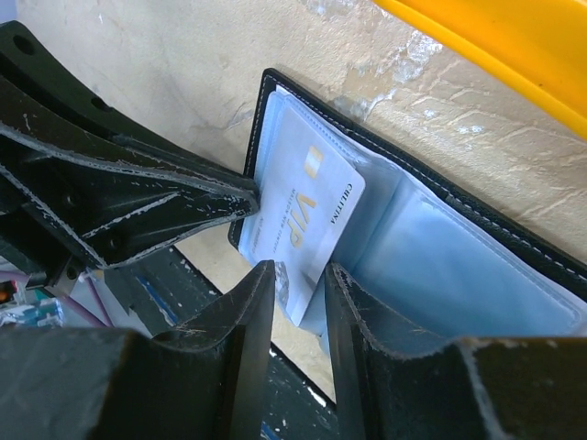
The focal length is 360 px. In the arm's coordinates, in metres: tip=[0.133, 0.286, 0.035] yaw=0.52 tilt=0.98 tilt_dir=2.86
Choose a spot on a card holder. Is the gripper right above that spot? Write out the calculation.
Card holder: at (457, 269)
Where the gripper would land: (302, 267)
Offset right in the picture ≈ 0.060 m
Offset up in the picture ≈ 0.012 m
Picture right, in the arm's axes = (cos(yaw), sin(yaw)) = (cos(0.52), sin(0.52)) = (0.868, 0.497)
Picture up, in the arm's axes = (-sin(yaw), cos(yaw)) = (-0.497, 0.868)
Move = offset right * picture right + offset up * picture up = 0.060 * (0.868, 0.497) + 0.012 * (-0.497, 0.868) = (0.046, 0.040) m
Target = tip + move = (0.133, 0.286) + (0.046, 0.040) = (0.179, 0.326) m
Length of the move = sqrt(0.046^2 + 0.040^2) = 0.061 m
Lined up (within 0.02 m)? 0.061 >= 0.02, so no
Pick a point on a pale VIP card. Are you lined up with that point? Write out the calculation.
Pale VIP card: at (313, 188)
Where the gripper would land: (302, 267)
Offset right in the picture ≈ 0.006 m
Offset up in the picture ≈ 0.033 m
Picture right, in the arm's axes = (cos(yaw), sin(yaw)) = (cos(0.52), sin(0.52)) = (0.868, 0.497)
Picture up, in the arm's axes = (-sin(yaw), cos(yaw)) = (-0.497, 0.868)
Move = offset right * picture right + offset up * picture up = 0.006 * (0.868, 0.497) + 0.033 * (-0.497, 0.868) = (-0.011, 0.032) m
Target = tip + move = (0.133, 0.286) + (-0.011, 0.032) = (0.122, 0.318) m
Length of the move = sqrt((-0.011)^2 + 0.032^2) = 0.034 m
Lined up (within 0.02 m)? 0.034 >= 0.02, so no
